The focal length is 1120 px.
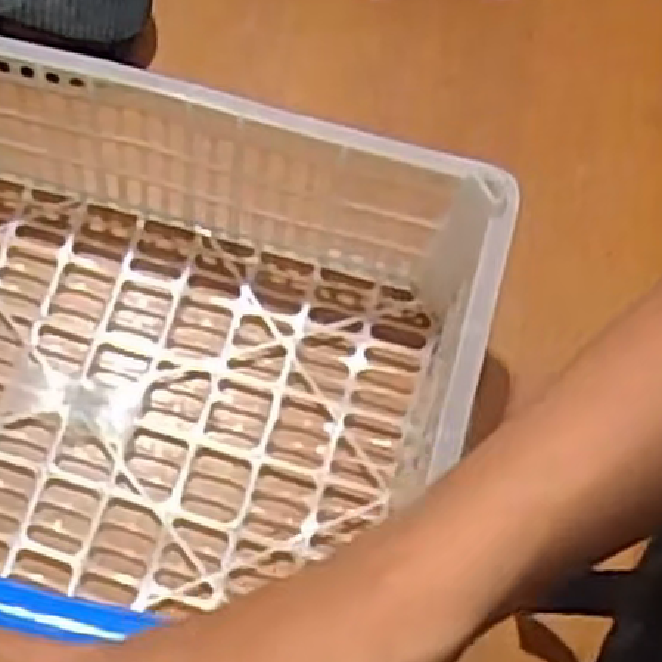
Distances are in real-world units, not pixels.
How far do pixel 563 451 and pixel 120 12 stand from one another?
0.535 m

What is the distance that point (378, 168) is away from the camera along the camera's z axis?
2.138 feet

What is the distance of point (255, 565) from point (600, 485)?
1.106 ft

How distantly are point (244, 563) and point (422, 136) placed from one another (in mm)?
353

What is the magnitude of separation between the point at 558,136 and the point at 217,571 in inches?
16.01

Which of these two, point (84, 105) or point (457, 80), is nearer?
point (84, 105)

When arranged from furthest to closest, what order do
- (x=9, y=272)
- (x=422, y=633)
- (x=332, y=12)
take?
1. (x=332, y=12)
2. (x=9, y=272)
3. (x=422, y=633)

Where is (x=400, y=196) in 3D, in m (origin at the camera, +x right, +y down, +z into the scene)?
(0.039, -0.079, 0.668)

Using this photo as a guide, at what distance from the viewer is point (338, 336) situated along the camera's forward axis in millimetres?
722

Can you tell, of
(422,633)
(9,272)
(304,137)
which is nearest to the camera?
(422,633)

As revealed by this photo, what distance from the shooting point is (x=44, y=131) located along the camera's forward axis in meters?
0.692

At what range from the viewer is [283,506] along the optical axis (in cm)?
68.2

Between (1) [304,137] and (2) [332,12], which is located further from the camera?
(2) [332,12]

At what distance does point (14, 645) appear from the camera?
351 mm

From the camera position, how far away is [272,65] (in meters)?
0.836

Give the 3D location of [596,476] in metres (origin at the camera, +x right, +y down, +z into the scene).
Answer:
(0.081, 0.045, 0.364)

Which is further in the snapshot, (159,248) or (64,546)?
(159,248)

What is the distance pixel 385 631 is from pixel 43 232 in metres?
0.472

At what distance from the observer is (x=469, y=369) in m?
0.588

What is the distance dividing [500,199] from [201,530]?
258 millimetres

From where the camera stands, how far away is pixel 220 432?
0.696m

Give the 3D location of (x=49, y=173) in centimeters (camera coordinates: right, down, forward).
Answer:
(-18.8, -10.6, 73.1)

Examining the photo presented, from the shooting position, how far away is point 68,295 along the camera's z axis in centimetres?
72.0
